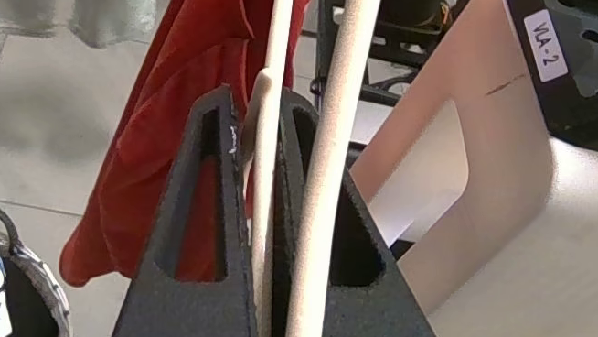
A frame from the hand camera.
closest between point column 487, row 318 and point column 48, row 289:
point column 487, row 318
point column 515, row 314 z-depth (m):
0.306
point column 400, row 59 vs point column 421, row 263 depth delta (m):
0.312
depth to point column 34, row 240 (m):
1.206
